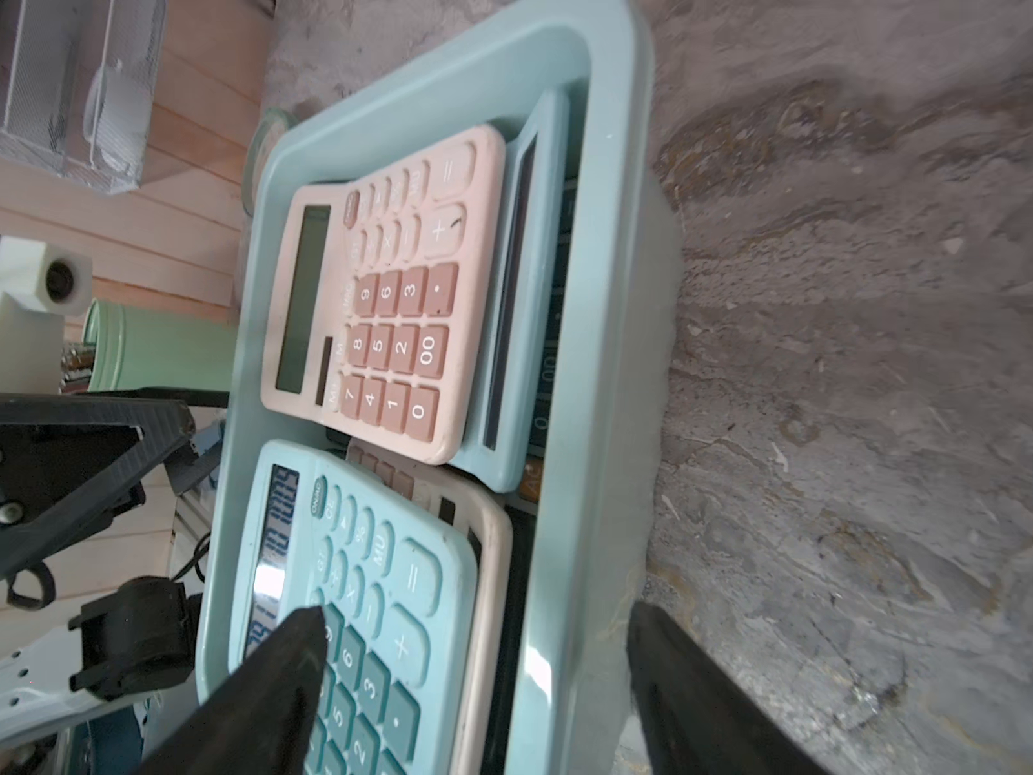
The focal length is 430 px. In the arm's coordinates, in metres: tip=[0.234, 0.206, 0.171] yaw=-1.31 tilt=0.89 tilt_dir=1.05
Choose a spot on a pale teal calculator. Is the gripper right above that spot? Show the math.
Pale teal calculator: pixel (343, 547)
Spot straight below the gripper: (521, 610)
Gap right in the picture ≈ -0.085 m
Gap up in the picture ≈ 0.000 m
Picture right, in the arm's axes = (cos(yaw), sin(yaw)) = (cos(-1.31), sin(-1.31)) = (0.258, -0.966)
Picture up, in the arm's axes = (-sin(yaw), cos(yaw)) = (0.966, 0.258)
Move = gap right * picture right + gap up * picture up = -0.085 * (0.258, -0.966) + 0.000 * (0.966, 0.258) = (-0.022, 0.082) m
Goal = tip + move = (0.234, 0.206) + (-0.022, 0.082) = (0.212, 0.288) m
Distance to move = sqrt((-0.022)^2 + 0.082^2) = 0.085 m
Lined up (within 0.02 m)? 0.085 >= 0.02, so no
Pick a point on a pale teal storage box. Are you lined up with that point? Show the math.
Pale teal storage box: pixel (576, 44)
Spot straight below the gripper: (521, 610)
Gap right in the picture ≈ 0.011 m
Gap up in the picture ≈ 0.143 m
Picture right, in the arm's axes = (cos(yaw), sin(yaw)) = (cos(-1.31), sin(-1.31)) = (0.258, -0.966)
Picture up, in the arm's axes = (-sin(yaw), cos(yaw)) = (0.966, 0.258)
Move = gap right * picture right + gap up * picture up = 0.011 * (0.258, -0.966) + 0.143 * (0.966, 0.258) = (0.141, 0.026) m
Goal = tip + move = (0.234, 0.206) + (0.141, 0.026) = (0.375, 0.232) m
Distance to move = sqrt(0.141^2 + 0.026^2) = 0.143 m
Lined up (within 0.02 m)? 0.143 >= 0.02, so no
